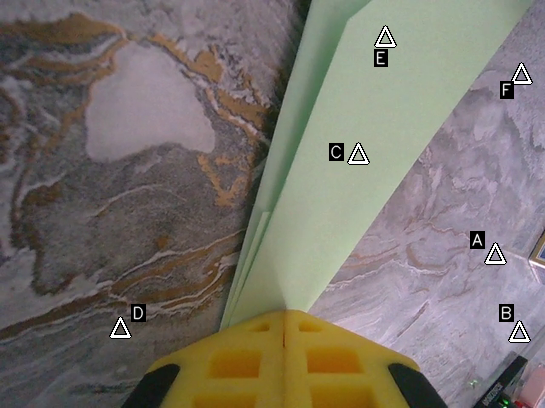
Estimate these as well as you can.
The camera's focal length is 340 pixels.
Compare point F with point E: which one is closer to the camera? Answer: Point E is closer to the camera.
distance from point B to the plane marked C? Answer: Best guess: 0.397 m.
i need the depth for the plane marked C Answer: 0.084 m.
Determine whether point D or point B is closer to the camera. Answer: Pretty sure it's point D.
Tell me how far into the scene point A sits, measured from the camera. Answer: I'd estimate 0.203 m.
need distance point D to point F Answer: Approximately 0.171 m.
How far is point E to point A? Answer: Estimated: 0.182 m.
